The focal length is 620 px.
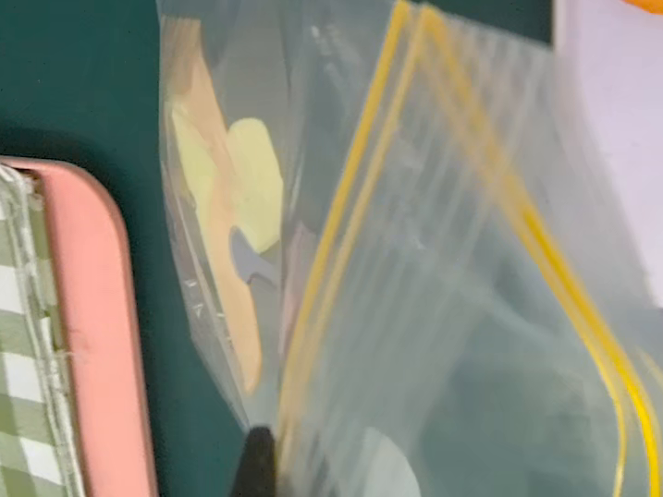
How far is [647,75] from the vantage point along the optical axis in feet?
0.605

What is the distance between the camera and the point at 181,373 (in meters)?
0.303

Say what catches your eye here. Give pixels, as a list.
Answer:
- resealable bag (455, 305)

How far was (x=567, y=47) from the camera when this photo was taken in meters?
0.188

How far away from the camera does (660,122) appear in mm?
189

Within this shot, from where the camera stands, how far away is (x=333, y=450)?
3.53 inches

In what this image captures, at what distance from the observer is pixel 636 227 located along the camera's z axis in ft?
0.667

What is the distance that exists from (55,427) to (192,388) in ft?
0.283

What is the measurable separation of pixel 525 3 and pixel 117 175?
0.182 meters

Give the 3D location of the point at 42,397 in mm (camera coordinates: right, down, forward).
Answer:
(-150, 69, 329)

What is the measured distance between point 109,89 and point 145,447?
0.535ft

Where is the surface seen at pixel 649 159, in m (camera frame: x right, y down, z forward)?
(0.094, -0.027, 0.194)

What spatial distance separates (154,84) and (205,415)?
14.7 centimetres

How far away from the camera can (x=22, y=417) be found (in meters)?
0.339

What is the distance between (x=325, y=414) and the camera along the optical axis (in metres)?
0.083
